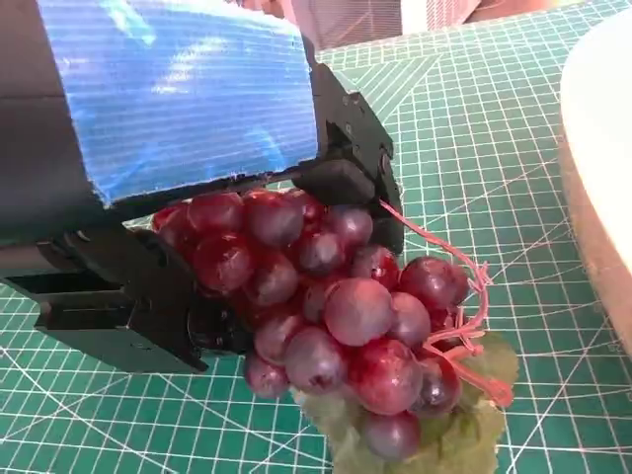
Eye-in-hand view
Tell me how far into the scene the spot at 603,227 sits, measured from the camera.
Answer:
That's 9.3 centimetres.
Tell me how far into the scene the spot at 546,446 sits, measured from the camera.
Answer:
That's 11.3 centimetres.
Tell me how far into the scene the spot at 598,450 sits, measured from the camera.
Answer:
That's 10.9 centimetres.
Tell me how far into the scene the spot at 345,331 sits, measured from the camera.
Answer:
That's 9.3 centimetres.
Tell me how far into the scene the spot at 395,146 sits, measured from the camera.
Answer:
That's 22.7 centimetres.
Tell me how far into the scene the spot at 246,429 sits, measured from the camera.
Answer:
That's 13.7 centimetres.
